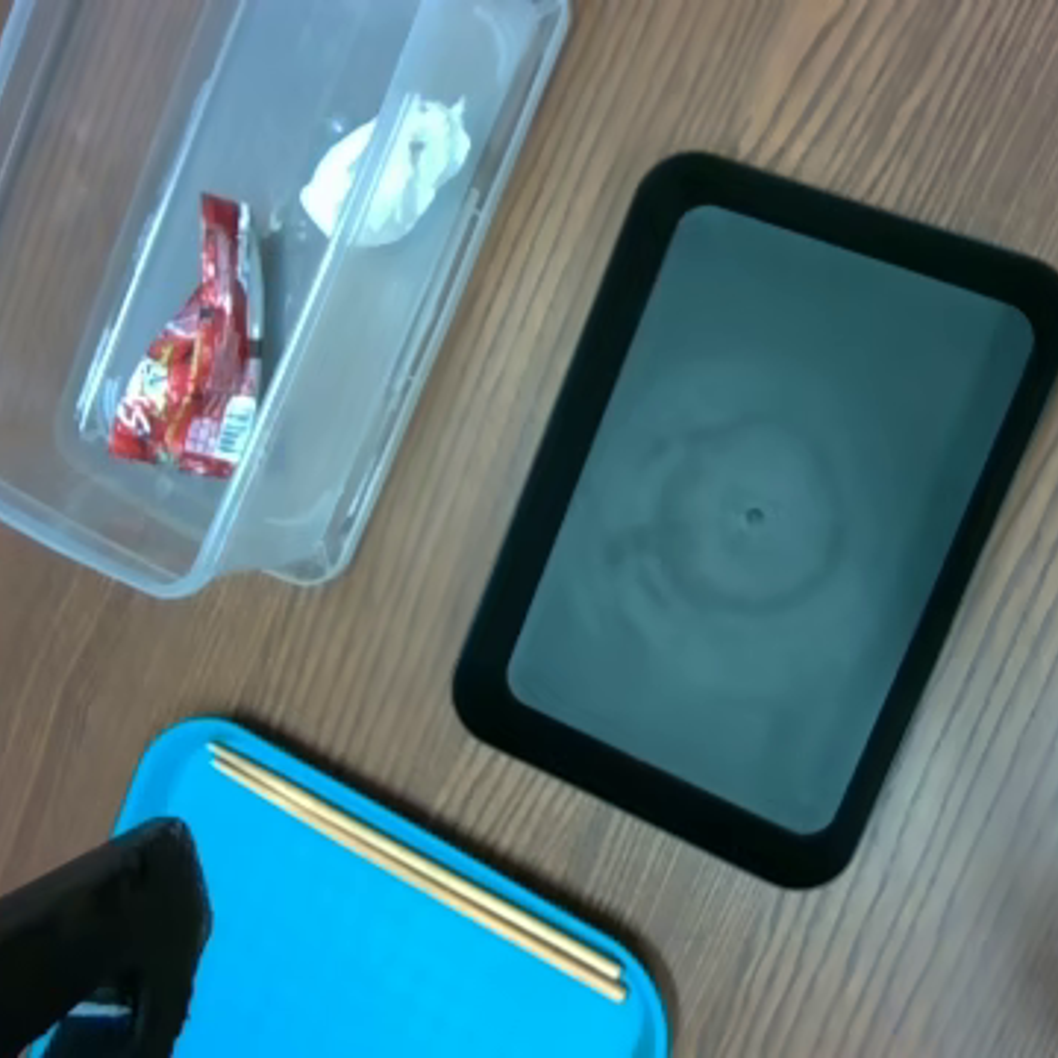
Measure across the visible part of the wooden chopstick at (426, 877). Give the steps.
True size ≈ 23.9 cm
Edge pixels: (212, 759), (624, 986)
Size in the image = √((624 − 212)² + (986 − 759)²) = 470 px
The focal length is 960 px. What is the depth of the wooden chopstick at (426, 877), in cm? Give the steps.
Distance = focal length × true size ÷ size in the image = 960 × 23.9 ÷ 470 = 48.8 cm
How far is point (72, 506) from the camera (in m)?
0.451
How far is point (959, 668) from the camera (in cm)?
41.2
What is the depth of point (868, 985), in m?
0.422
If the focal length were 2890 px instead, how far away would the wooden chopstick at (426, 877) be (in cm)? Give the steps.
Distance = focal length × true size ÷ size in the image = 2890 × 23.9 ÷ 470 = 147.0 cm
